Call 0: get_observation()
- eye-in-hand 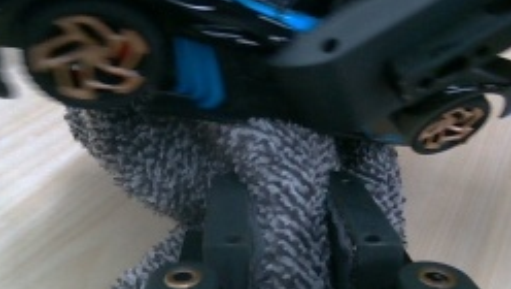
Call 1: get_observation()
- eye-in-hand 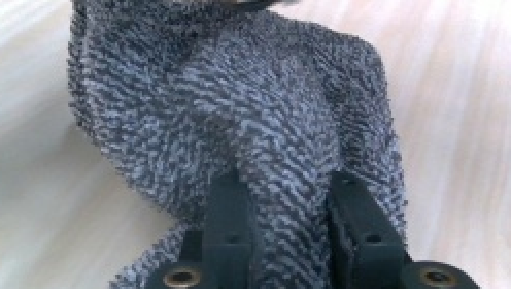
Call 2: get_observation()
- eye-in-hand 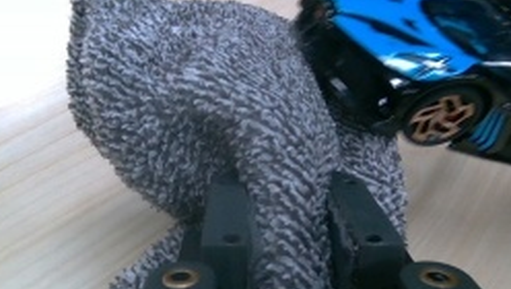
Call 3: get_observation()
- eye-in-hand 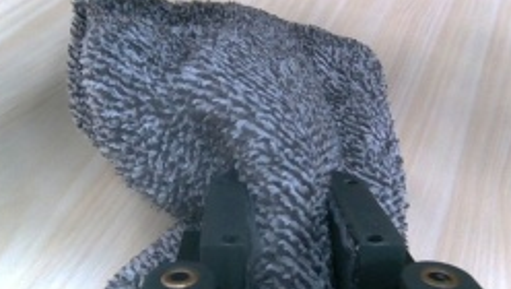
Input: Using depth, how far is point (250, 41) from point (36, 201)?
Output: Roughly 86 millimeters.
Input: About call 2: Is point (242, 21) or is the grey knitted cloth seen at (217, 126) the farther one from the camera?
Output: Point (242, 21).
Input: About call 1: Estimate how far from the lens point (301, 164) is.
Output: Roughly 88 millimeters.
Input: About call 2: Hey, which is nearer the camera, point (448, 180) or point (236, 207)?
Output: Point (236, 207).
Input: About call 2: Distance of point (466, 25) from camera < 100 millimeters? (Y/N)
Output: N.
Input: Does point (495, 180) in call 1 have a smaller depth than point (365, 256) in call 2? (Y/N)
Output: N.
